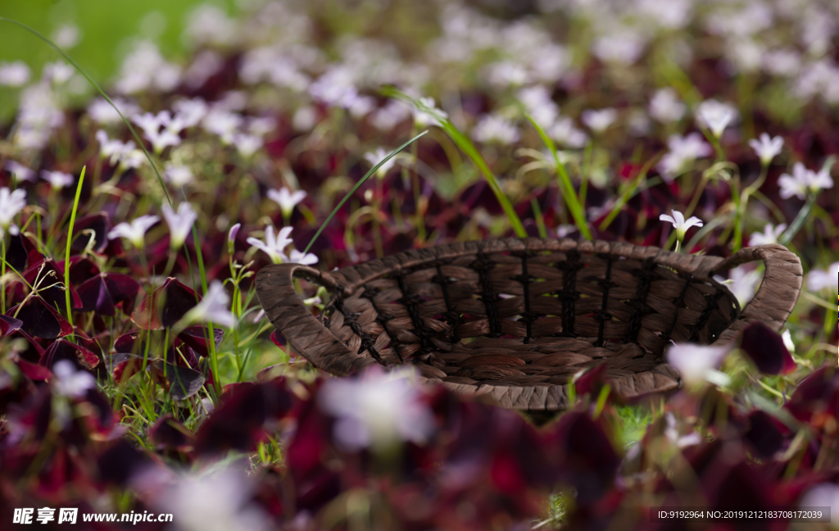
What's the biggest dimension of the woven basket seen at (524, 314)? 280 millimeters
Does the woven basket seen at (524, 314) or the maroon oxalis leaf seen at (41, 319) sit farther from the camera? The woven basket
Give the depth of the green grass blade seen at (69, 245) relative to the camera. 406 millimeters
